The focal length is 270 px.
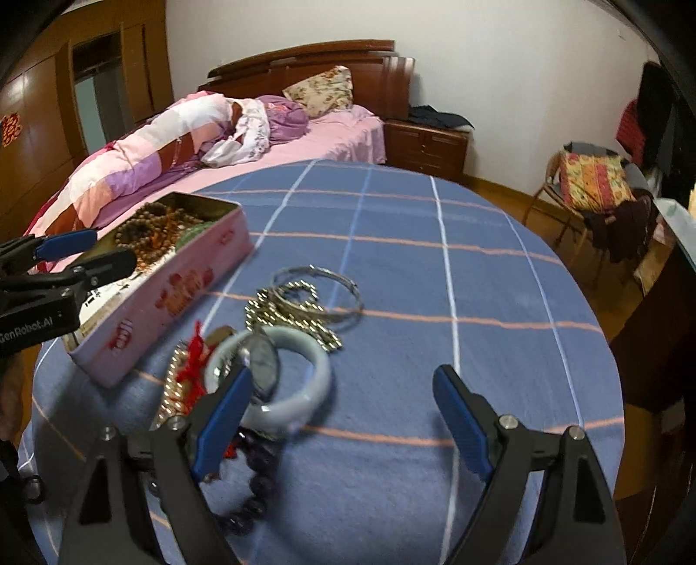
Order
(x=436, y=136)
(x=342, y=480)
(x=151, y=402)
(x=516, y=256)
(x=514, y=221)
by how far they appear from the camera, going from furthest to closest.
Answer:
(x=436, y=136) > (x=514, y=221) > (x=516, y=256) > (x=151, y=402) > (x=342, y=480)

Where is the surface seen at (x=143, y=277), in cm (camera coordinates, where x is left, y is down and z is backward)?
(20.2, -2.0, -22.1)

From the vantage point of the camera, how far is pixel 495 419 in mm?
71

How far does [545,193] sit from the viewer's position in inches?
57.48

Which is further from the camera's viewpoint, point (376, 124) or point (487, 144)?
point (487, 144)

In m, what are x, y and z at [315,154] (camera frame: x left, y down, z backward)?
(0.093, -0.556, -0.929)

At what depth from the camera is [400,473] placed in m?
0.114

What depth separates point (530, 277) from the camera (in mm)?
201

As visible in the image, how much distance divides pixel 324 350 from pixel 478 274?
0.151 meters

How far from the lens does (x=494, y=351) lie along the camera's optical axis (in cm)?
15.9

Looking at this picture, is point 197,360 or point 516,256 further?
point 516,256

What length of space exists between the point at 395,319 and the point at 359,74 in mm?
1863

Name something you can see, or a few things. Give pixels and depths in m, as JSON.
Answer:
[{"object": "worktop", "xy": [435, 217], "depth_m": 0.270}]

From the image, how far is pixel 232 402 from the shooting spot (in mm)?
88

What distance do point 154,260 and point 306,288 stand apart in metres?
0.180

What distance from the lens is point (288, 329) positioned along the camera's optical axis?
170 millimetres

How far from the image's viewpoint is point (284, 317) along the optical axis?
0.179 m

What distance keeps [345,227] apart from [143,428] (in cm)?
25.1
